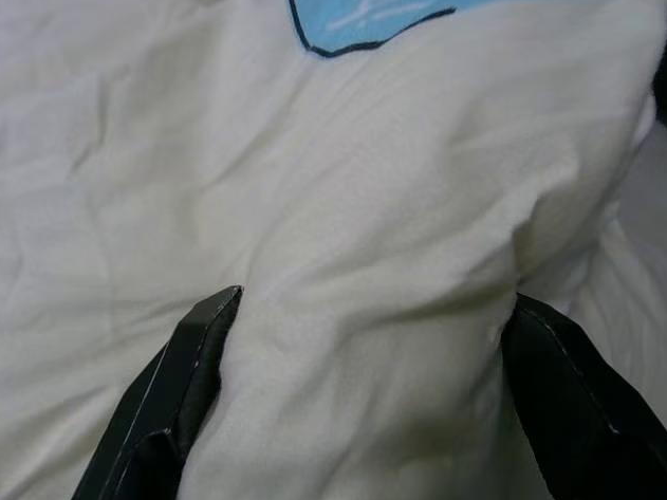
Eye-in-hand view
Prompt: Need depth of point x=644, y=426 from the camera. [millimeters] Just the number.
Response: 66

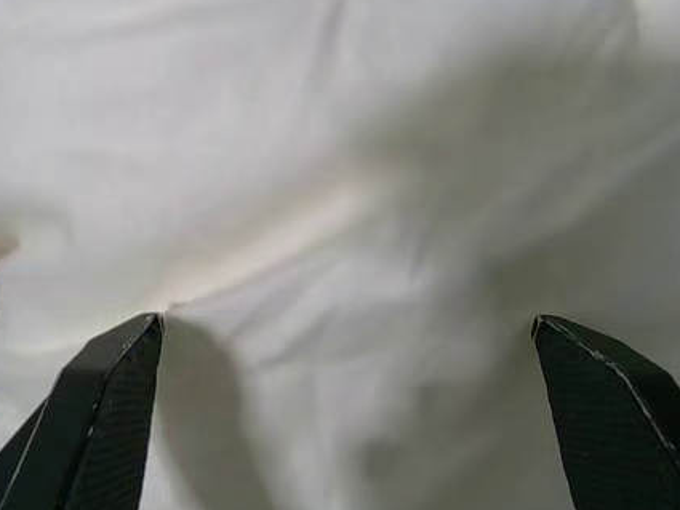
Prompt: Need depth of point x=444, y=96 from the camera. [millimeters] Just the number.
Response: 103

